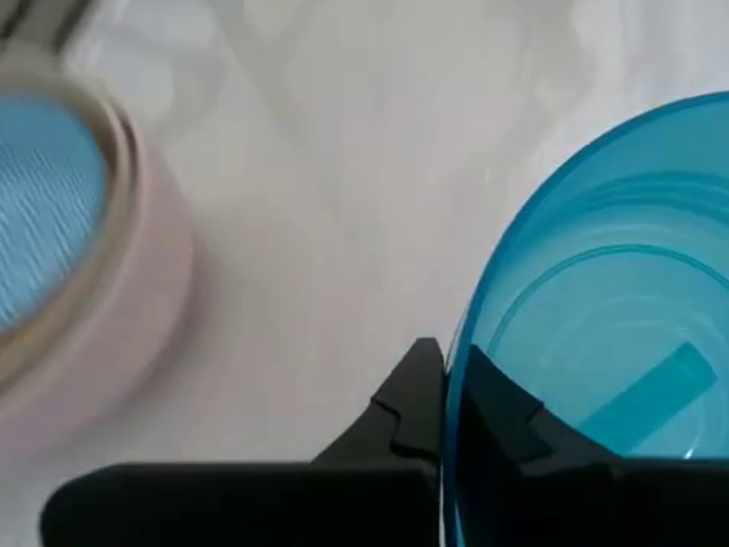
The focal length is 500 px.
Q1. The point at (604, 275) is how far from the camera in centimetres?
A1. 12.9 cm

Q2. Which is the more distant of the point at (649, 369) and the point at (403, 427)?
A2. the point at (649, 369)

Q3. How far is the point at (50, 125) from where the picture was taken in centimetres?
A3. 20.9 cm

